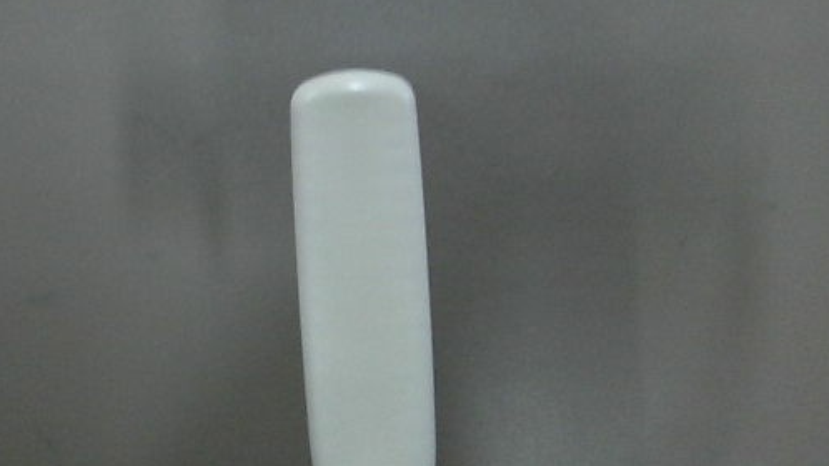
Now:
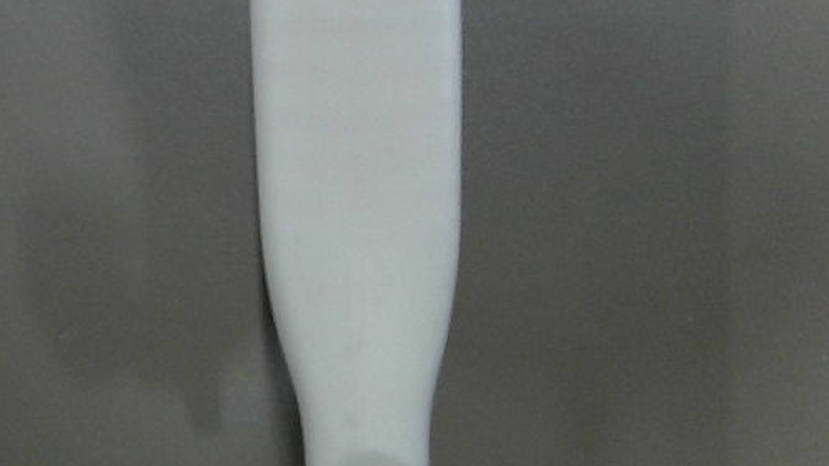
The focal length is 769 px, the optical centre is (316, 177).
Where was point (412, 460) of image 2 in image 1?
out of view
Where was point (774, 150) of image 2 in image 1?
[674, 353]
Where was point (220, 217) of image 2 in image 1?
[285, 407]
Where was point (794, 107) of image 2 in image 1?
[687, 322]
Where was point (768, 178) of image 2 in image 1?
[671, 373]
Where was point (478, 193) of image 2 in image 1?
[464, 387]
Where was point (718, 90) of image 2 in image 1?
[630, 312]
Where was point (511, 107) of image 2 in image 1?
[484, 327]
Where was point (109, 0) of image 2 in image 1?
[205, 261]
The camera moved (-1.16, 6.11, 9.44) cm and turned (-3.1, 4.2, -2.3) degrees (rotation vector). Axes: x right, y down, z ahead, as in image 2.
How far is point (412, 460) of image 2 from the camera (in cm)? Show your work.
In image 1: out of view, so can't triangulate
Estimated depth ≈ 18.1 cm
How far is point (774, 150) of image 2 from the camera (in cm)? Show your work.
In image 1: (674, 353)
Lens distortion: small
Without the rotation = (674, 353) rotated by (3.1, -4.2, 2.3) degrees = (598, 318)
Disparity in x = 598 − 774 = -176 px
Pixels from centre = 598 − 316 = 282 px
Depth = (focal length × move right − pixels from centre × move ahead) ÷ disparity = (769 × (-1.16) − 282 × 9.44) ÷ (-176) = (-892.04 − 2662.08) ÷ (-176) = -3554.12 ÷ (-176) = 20.2 cm
